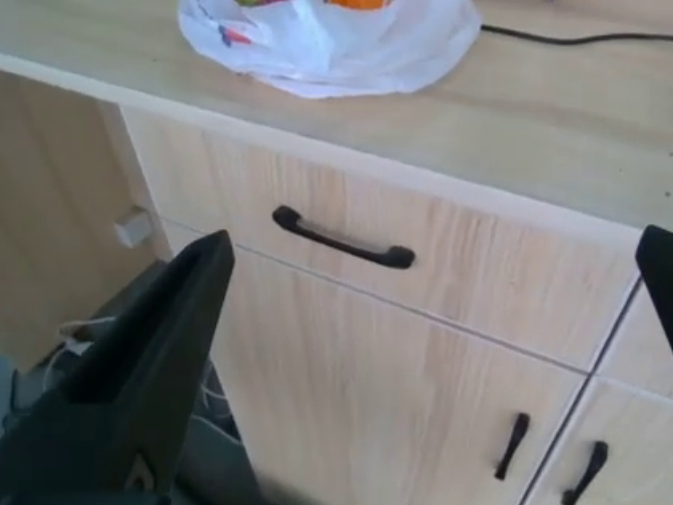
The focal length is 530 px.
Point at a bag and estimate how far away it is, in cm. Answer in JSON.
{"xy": [322, 44], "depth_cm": 33.7}
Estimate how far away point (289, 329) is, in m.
0.610
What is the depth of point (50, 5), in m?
0.543
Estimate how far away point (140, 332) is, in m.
0.091
